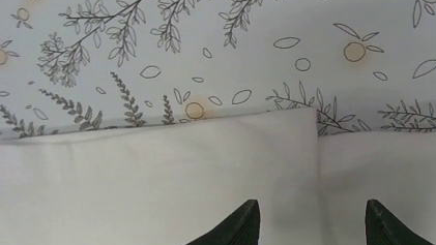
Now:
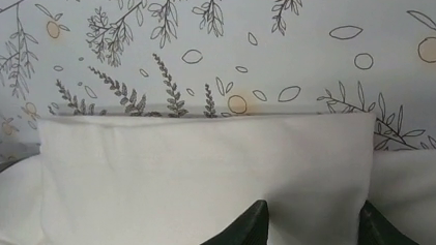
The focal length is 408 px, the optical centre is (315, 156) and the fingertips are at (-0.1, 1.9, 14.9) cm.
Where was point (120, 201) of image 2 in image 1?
[77, 214]
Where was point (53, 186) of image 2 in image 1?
out of view
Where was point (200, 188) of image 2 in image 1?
[163, 188]
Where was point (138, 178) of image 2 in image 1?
[97, 188]
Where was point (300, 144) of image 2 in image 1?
[257, 138]
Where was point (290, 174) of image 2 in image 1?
[250, 165]
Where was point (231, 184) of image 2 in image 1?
[194, 179]
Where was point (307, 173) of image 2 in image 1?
[264, 162]
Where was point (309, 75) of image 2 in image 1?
[258, 80]
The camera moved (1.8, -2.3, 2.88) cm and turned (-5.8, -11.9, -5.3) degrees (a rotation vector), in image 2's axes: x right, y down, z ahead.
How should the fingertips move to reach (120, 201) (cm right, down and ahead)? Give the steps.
Same point in image 1: (77, 214)
Lens distortion: small
With the camera's turn undone = (77, 214) rotated by (5.8, 11.9, 5.3) degrees = (179, 153)
Shift in x = 179 − 120 = 59 px
Pixels from centre = 179 − 315 = -136 px
Depth = (focal length × move right − pixels from centre × move ahead) ÷ shift = (408 × 1.8 − (-136) × 2.88) ÷ 59 = (734.4 − (-391.68)) ÷ 59 = 1126.08 ÷ 59 = 19.1 cm
Right of the camera = (x − centre x) × depth ÷ focal length = (120 − 315) × 19.1 ÷ 408 = -9.1 cm
Down from the camera = (y − centre y) × depth ÷ focal length = (201 − 156) × 19.1 ÷ 408 = 2.1 cm
From the fingertips = (right, down, depth) − fingertips = (-9.1, 2.1, 19.1) − (-0.1, 1.9, 14.9) = (-9.0, 0.2, 4.2) cm
Between the fingers? no
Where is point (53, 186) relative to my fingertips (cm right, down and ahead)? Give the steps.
Same point in image 1: out of view, so can't triangulate
Estimated depth ≈ 21.2 cm
Right of the camera ≈ -13.8 cm
Down from the camera ≈ 1.6 cm
From the fingertips = (right, down, depth) − fingertips = (-13.8, 1.6, 21.2) − (-0.1, 1.9, 14.9) = (-13.7, -0.3, 6.3) cm
Between the fingers? no
